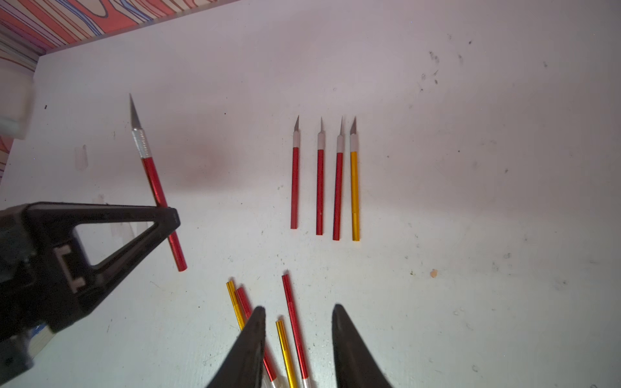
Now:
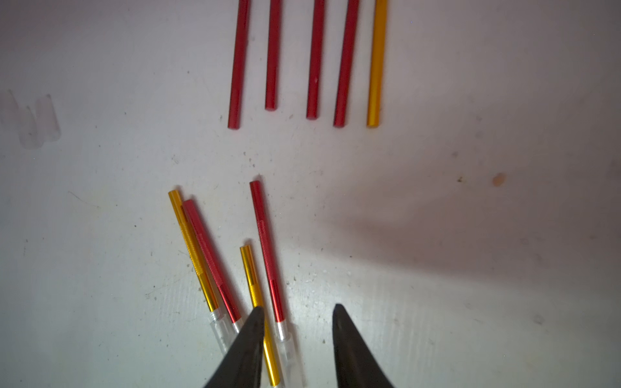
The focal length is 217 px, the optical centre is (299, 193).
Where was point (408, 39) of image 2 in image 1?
[372, 190]
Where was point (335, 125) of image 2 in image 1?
[334, 238]
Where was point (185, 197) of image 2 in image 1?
[237, 285]
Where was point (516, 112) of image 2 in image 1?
[436, 232]
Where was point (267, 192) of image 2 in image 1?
[293, 281]
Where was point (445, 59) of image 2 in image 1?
[393, 201]
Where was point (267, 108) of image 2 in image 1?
[291, 227]
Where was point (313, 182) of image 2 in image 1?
[323, 275]
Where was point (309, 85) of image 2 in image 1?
[317, 215]
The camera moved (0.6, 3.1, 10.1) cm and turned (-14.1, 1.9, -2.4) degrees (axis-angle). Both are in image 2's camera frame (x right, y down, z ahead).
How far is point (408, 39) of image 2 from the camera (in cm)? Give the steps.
In image 1: (372, 190)
Lens distortion: small, but non-square pixels can throw off triangulation
Estimated depth ≈ 13.7 cm
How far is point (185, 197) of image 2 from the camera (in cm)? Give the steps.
In image 1: (237, 285)
Lens distortion: small
With the camera's turn undone = (237, 285) rotated by (14.1, -1.9, 2.4) degrees = (231, 225)
Parallax in x = 231 - 185 = 46 px
Pixels from centre = 231 - 299 = -68 px
Depth = (focal length * move right - pixels from centre * move ahead) / parallax = (217 * 0.6 - (-68) * 10.1) / 46 = (130.2 - (-686.8)) / 46 = 817 / 46 = 17.8 cm
